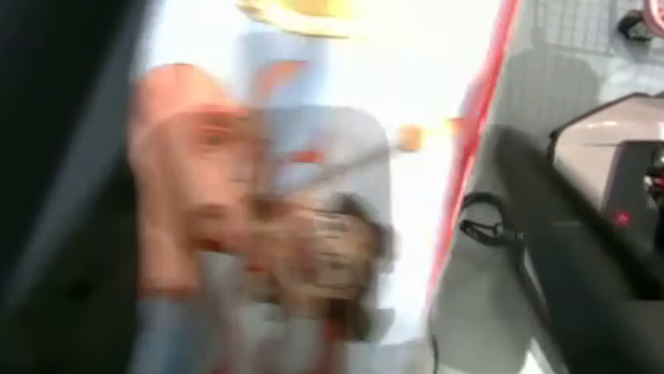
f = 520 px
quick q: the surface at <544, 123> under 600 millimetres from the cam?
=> No.
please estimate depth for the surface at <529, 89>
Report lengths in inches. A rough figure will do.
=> 45 inches.
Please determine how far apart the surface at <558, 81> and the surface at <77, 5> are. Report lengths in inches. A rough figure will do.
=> 43 inches.
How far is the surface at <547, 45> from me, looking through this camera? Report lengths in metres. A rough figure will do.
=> 1.15 metres.
